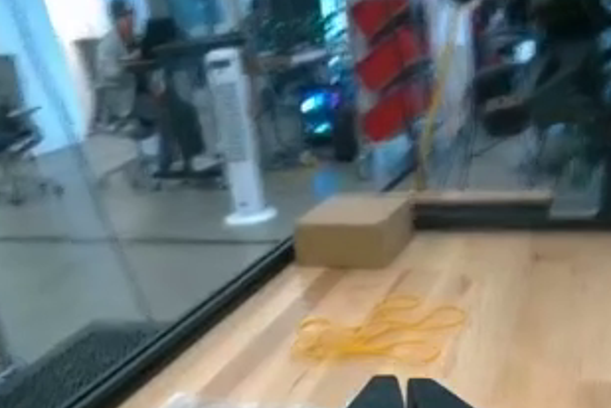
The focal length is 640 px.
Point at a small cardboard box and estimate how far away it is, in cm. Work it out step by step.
Position in the image: (352, 232)
Opposite edges: (294, 234), (411, 230)
Span in the image = √((411 - 294)² + (234 - 230)²) = 117 px
Real span ≈ 13.4 cm
Distance from the camera = focal length · real span / span in the image = 640 · 13.4 / 117 = 73.3 cm
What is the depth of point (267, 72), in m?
4.485
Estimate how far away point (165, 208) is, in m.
4.328
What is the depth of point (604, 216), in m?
0.709
